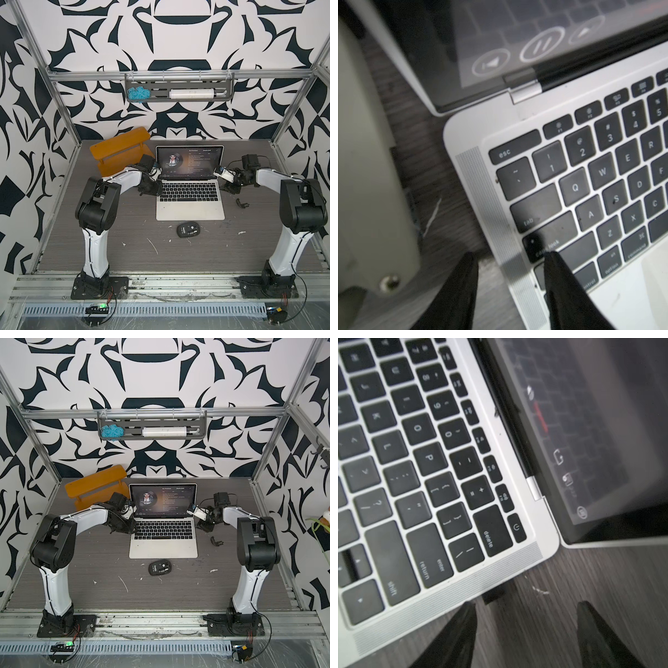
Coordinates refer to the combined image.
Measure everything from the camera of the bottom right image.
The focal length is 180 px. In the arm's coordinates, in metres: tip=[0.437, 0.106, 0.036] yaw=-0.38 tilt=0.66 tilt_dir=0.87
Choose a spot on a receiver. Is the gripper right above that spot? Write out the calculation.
Receiver: pixel (499, 591)
Spot straight below the gripper: (522, 596)
Gap right in the image ≈ -0.014 m
Gap up in the image ≈ 0.004 m
Image right, in the arm's axes = (cos(yaw), sin(yaw)) = (cos(-0.38), sin(-0.38)) = (0.929, -0.371)
Image up, in the arm's axes = (-sin(yaw), cos(yaw)) = (0.371, 0.929)
Move = gap right * image right + gap up * image up = -0.014 * (0.929, -0.371) + 0.004 * (0.371, 0.929) = (-0.012, 0.009) m
New position = tip + move = (0.437, 0.106) + (-0.012, 0.009) = (0.425, 0.115) m
Distance to move = sqrt((-0.012)^2 + 0.009^2) = 0.015 m
Lined up (within 0.02 m)? 0.015 < 0.02, so yes
